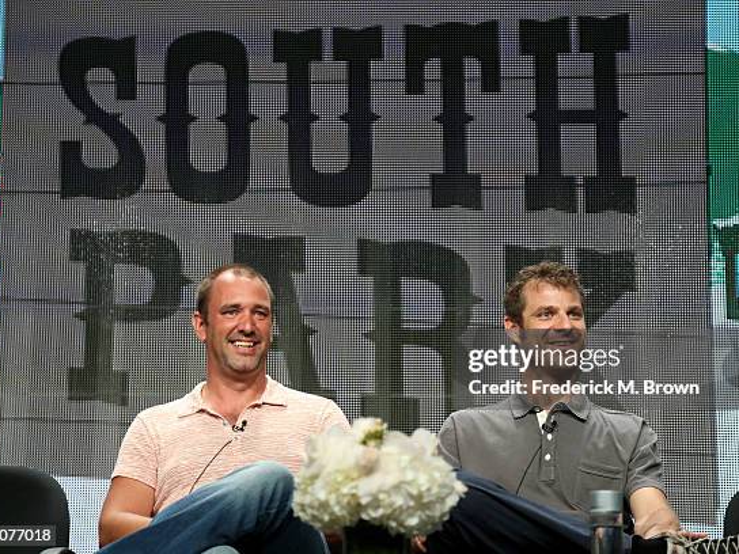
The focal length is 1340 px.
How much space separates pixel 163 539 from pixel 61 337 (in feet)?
5.94

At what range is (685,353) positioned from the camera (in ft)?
14.9

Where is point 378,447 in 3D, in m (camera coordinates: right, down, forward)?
(0.02, 0.32, 2.56)

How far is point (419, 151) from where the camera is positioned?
4.67 meters

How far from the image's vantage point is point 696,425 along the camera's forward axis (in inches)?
179

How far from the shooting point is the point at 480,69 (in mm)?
4709

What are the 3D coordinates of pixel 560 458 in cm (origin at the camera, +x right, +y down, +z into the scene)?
(56, 53, 392)

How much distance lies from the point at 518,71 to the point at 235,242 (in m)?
1.16

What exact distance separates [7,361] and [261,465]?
1951 mm

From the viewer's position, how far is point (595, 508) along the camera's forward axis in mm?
2798

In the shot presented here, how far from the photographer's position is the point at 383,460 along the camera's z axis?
253 centimetres

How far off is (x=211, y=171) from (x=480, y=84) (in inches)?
39.1

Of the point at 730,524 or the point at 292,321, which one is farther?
the point at 292,321

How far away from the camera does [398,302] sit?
462 cm

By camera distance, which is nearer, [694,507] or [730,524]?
[730,524]

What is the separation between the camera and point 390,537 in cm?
256

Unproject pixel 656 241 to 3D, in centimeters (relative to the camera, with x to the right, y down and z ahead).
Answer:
(98, -12, 458)

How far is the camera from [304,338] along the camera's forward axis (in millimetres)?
4646

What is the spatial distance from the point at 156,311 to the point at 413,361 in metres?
0.91

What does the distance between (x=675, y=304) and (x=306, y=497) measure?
92.1 inches

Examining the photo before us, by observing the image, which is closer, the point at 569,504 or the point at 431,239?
the point at 569,504
